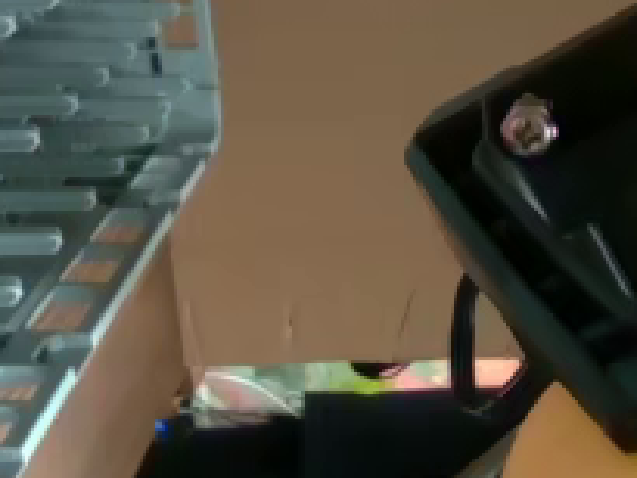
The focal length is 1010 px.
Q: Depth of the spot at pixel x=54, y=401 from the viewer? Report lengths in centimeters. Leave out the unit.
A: 48.0
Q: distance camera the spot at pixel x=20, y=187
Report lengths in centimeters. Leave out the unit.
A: 62.8
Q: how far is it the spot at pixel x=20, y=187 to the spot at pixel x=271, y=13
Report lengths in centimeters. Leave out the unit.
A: 36.9
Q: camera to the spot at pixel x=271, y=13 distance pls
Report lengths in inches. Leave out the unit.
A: 36.5
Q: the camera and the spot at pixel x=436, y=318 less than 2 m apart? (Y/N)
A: Y
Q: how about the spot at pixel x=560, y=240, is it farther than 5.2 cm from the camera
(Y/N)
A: Y
